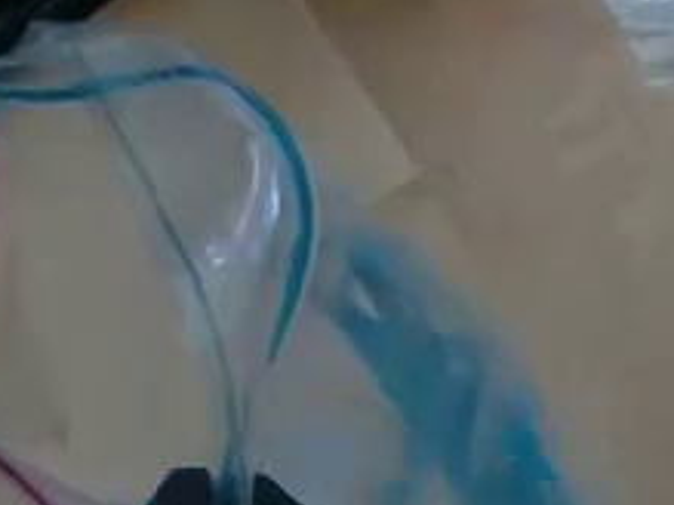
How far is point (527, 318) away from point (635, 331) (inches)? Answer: Approx. 1.3 inches.
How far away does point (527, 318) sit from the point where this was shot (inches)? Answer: Approx. 13.6 inches.
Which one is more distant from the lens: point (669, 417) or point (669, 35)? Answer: Point (669, 35).
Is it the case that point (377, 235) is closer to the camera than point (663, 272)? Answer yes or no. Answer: No.
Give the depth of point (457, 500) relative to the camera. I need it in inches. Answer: Approx. 12.3 inches.
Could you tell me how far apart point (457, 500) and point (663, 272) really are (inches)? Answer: Approx. 3.7 inches.
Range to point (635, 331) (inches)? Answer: Approx. 12.9 inches.
